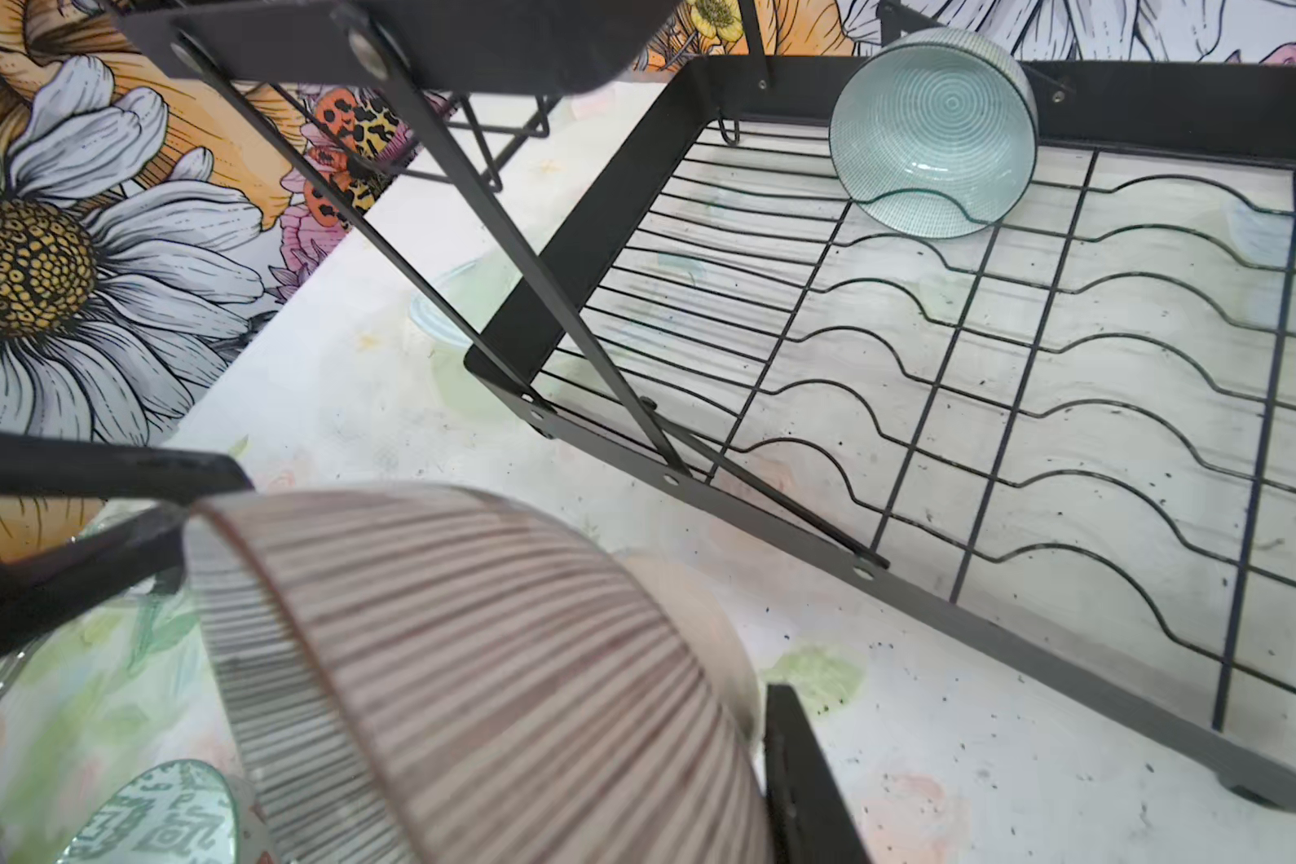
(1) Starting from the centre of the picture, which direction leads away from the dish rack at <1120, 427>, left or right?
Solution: left
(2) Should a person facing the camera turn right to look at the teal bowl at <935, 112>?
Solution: no
